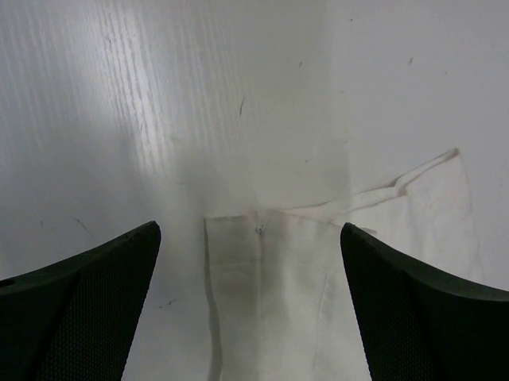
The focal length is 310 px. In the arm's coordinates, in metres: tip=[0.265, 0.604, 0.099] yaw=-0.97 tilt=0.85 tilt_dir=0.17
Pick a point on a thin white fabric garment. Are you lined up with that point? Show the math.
Thin white fabric garment: pixel (289, 327)
Going straight down, the gripper lands at: (206, 203)
Gap right in the picture ≈ 0.056 m
Gap up in the picture ≈ -0.097 m
Picture right, in the arm's axes = (cos(yaw), sin(yaw)) = (cos(-0.97), sin(-0.97)) = (0.565, -0.825)
Picture up, in the arm's axes = (-sin(yaw), cos(yaw)) = (0.825, 0.565)
Move = gap right × picture right + gap up × picture up = 0.056 × (0.565, -0.825) + (-0.097) × (0.825, 0.565) = (-0.048, -0.101) m
New position = tip + move = (0.265, 0.604) + (-0.048, -0.101) = (0.217, 0.503) m
Distance to move = √((-0.048)² + (-0.101)²) = 0.112 m
Lined up (within 0.02 m)? 0.112 ≥ 0.02, so no
